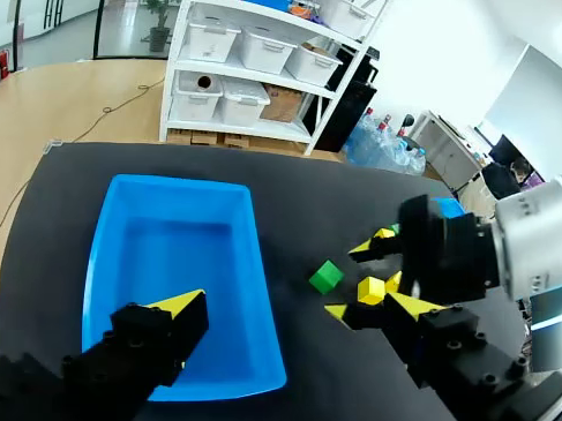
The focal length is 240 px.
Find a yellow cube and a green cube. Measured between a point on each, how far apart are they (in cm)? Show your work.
Yellow cube: at (371, 290), depth ≈ 31.5 cm
Green cube: at (327, 276), depth ≈ 30.5 cm
Gap across the image ≈ 7.0 cm
Depth gap = 31.5 − 30.5 = 1.0 cm
Total distance = √(gap across the image² + depth gap²) = √(7.0² + 1.0²) = 7.1 cm
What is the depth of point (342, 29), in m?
1.176
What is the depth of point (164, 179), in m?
0.252
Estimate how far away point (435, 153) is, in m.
2.735
